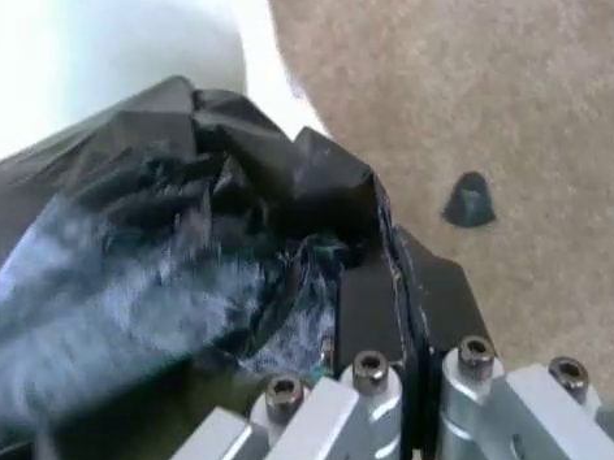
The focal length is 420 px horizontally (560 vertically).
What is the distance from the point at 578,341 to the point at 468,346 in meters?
0.284

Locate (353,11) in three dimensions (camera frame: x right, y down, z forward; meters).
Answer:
(0.057, -0.198, 0.512)

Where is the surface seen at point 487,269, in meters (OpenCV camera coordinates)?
(0.158, 0.026, 0.356)

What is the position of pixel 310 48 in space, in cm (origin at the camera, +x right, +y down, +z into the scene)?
(0.6, -16.9, 53.2)

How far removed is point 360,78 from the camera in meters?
0.486

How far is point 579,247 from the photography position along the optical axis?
0.324 m

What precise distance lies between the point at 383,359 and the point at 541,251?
0.309 meters

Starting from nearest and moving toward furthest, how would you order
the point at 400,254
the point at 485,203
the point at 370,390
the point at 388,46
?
the point at 370,390, the point at 400,254, the point at 485,203, the point at 388,46

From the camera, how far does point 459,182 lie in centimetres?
39.2

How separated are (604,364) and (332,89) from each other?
34.7 centimetres

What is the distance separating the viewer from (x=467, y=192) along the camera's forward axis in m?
0.385

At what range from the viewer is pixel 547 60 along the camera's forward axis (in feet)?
1.248

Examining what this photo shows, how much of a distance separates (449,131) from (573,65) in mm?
118

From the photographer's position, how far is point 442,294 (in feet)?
0.354

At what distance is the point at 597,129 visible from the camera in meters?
0.344

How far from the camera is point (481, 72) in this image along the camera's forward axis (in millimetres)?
410

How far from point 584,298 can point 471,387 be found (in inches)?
11.66

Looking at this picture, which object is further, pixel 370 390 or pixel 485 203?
pixel 485 203

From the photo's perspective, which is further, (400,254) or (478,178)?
(478,178)

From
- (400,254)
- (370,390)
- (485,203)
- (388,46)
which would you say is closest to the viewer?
(370,390)

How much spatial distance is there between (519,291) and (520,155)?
9.7cm

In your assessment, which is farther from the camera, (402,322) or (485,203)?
(485,203)

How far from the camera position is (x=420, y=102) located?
0.438 m
